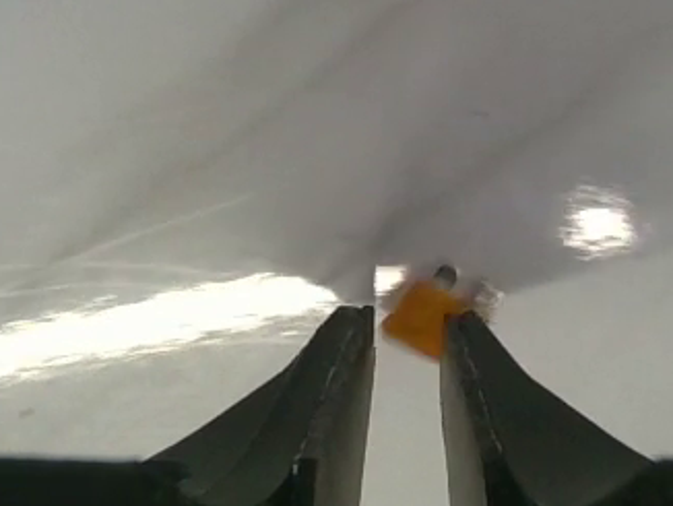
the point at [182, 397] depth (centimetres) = 17
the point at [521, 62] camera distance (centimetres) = 13
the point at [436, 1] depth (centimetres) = 13
